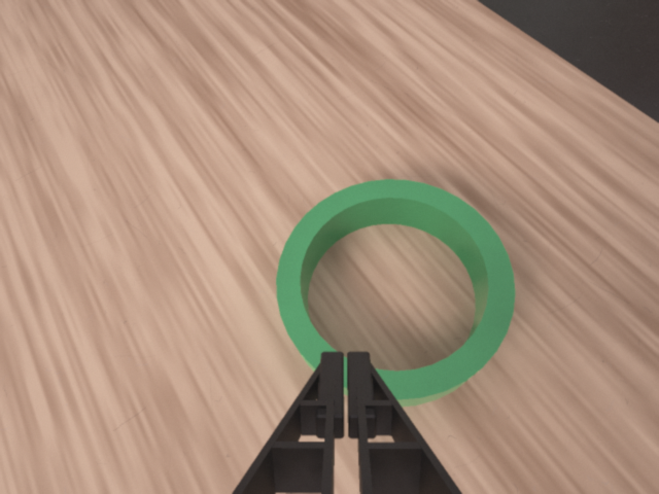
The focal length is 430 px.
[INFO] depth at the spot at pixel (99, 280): 8.4 inches
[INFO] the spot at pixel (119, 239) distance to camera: 8.8 inches
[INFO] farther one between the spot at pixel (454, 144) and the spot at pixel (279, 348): the spot at pixel (454, 144)
